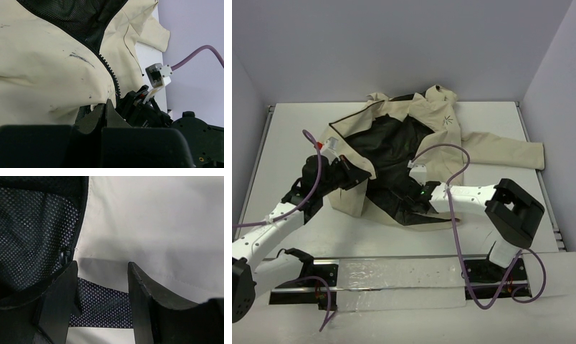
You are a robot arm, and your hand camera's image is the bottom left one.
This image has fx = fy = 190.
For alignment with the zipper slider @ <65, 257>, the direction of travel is left.
